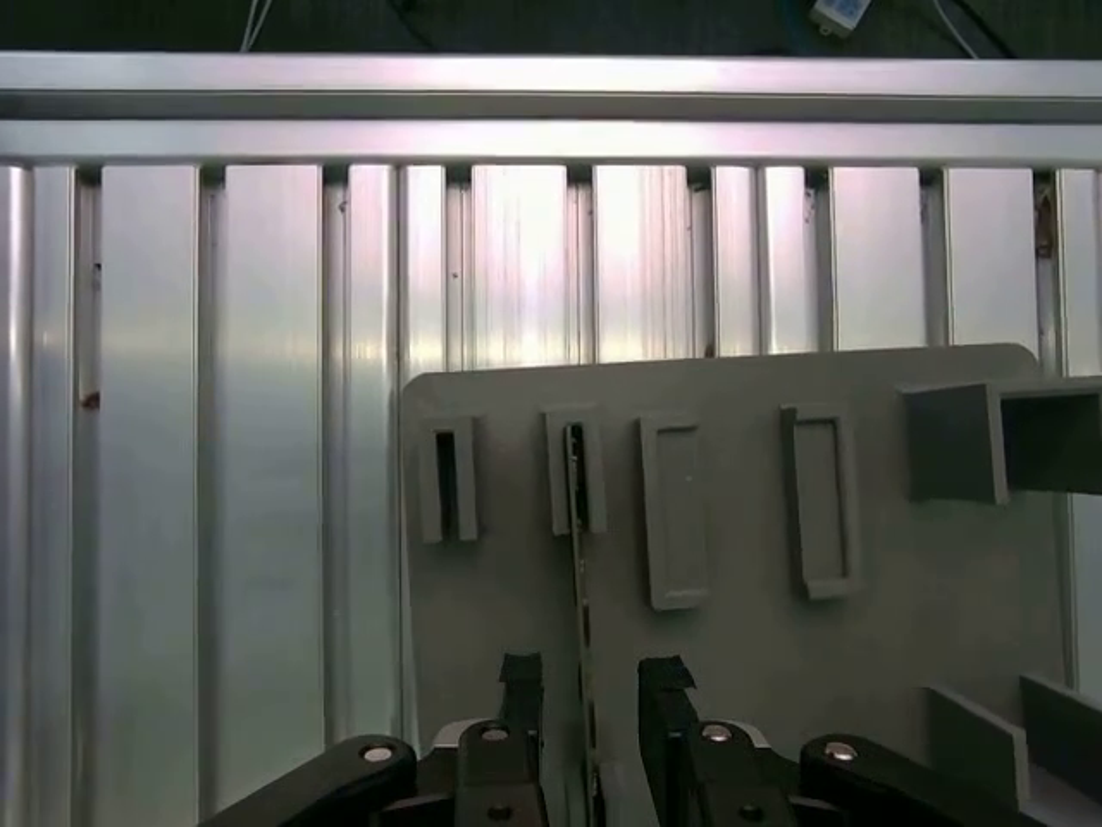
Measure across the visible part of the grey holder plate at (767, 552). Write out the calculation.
True span ≈ 20.8 cm
Opposite edges: (411, 605), (1059, 570)
Apparent span = √((1059 − 411)² + (605 − 570)²) = 649 px
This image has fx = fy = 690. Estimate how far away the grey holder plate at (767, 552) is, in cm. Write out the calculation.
Depth = focal length × true span / apparent span = 690 × 20.8 / 649 = 22.1 cm
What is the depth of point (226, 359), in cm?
22.0
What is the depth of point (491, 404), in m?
0.212
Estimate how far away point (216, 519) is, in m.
0.217
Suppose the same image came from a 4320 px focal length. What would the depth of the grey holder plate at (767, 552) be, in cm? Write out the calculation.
Depth = focal length × true span / apparent span = 4320 × 20.8 / 649 = 138.5 cm
